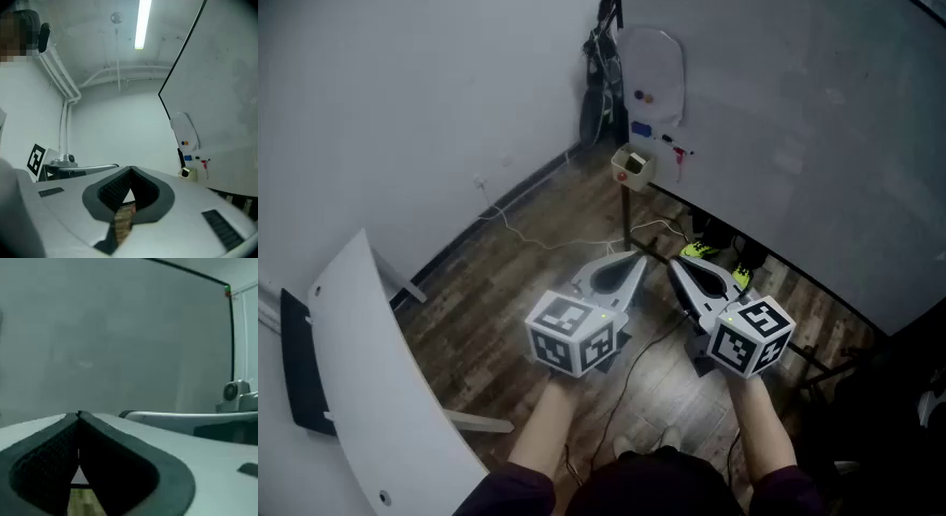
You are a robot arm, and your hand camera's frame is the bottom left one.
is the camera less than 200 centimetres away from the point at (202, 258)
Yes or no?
No
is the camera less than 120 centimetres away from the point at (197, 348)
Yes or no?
Yes
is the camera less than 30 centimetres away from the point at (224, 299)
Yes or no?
No
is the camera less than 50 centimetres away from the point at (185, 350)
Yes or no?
No
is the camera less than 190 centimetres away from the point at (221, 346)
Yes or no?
Yes
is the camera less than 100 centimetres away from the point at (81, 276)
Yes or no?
Yes
